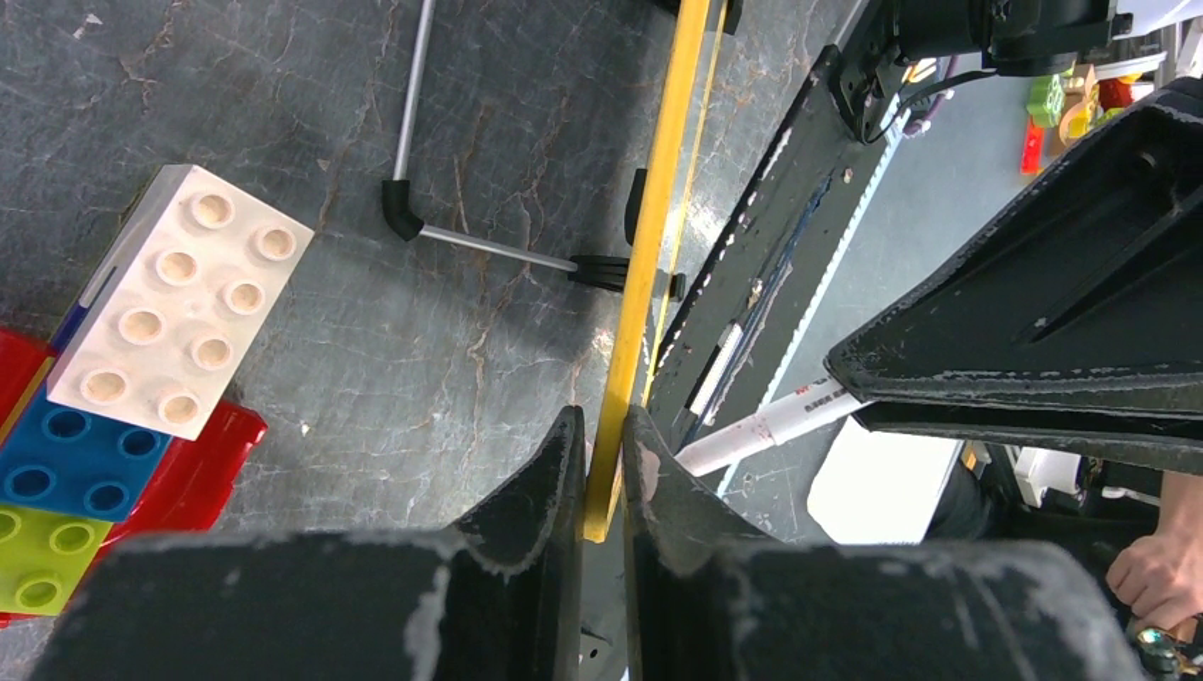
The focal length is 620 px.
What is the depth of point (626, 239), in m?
0.345
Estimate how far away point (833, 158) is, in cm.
46.4
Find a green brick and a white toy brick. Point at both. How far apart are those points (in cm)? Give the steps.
Green brick: pixel (47, 539), depth ~ 16.4 cm
White toy brick: pixel (206, 251), depth ~ 15.1 cm
Gap in the image plane ~ 9.1 cm
Depth gap = 16.4 - 15.1 = 1.3 cm
Distance = sqrt(gap in the image plane**2 + depth gap**2) = sqrt(9.1**2 + 1.3**2) = 9.2 cm
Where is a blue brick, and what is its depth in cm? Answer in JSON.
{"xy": [81, 457], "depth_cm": 15.8}
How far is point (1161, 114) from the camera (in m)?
0.117
